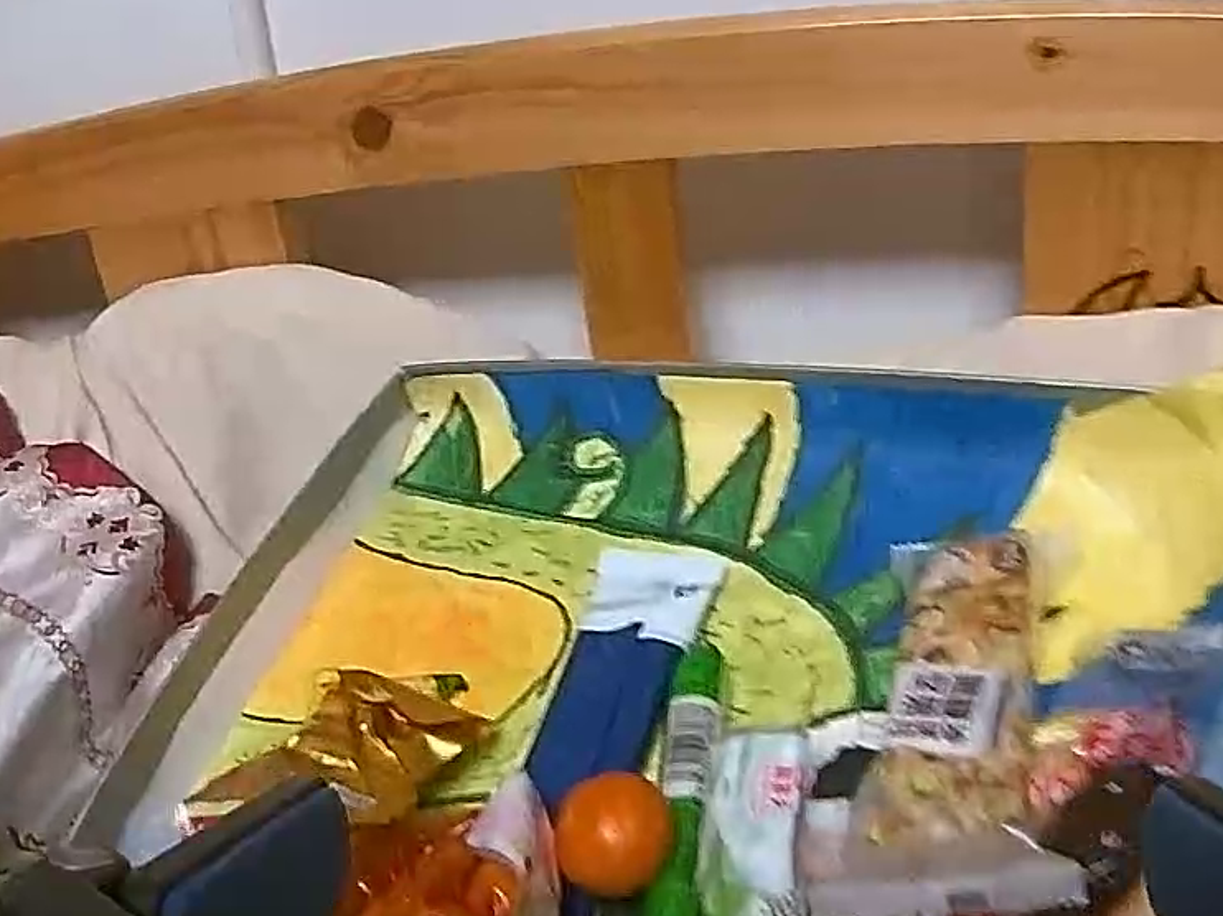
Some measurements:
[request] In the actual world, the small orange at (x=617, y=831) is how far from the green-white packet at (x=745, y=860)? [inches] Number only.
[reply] 1.7
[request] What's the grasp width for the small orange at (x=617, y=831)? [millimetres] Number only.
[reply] 31
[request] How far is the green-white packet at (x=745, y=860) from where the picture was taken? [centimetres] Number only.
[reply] 29.0
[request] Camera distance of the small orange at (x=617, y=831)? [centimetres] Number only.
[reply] 31.6
